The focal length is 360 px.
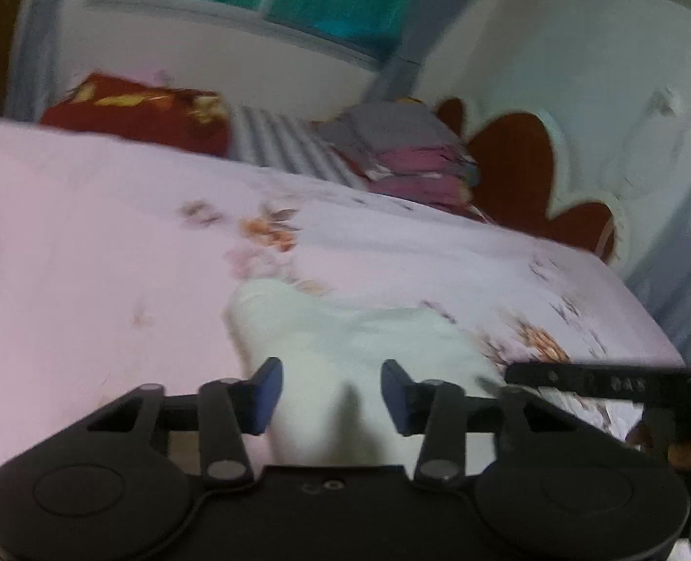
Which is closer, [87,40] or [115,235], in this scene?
[115,235]

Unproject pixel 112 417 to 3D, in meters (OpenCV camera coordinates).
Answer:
(-0.060, 0.035, 0.074)

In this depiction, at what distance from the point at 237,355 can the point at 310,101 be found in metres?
1.79

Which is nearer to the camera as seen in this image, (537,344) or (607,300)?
(537,344)

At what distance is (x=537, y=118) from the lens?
1350mm

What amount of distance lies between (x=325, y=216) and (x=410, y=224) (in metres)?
0.15

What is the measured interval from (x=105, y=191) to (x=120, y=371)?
0.20 m

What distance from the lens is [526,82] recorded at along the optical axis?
1469mm

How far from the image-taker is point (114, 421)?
0.242ft

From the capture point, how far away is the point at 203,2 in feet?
3.92

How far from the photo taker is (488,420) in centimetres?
8.8

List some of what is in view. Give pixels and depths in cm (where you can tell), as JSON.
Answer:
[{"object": "pink floral bedsheet", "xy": [75, 252], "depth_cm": 21.9}, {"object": "striped cloth", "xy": [276, 144], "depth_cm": 132.9}, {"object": "red patterned pillow", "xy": [140, 116], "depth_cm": 85.8}, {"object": "red scalloped headboard", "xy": [527, 179], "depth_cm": 142.4}, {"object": "pale cream knitted garment", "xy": [343, 343]}]

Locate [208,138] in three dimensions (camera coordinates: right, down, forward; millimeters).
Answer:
(-397, -413, 940)

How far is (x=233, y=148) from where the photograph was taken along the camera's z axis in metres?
1.16

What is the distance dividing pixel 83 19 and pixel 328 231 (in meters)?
1.69

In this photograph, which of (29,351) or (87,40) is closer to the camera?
(29,351)

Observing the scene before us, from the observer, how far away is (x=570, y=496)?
46 mm

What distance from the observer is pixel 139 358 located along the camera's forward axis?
0.19 metres
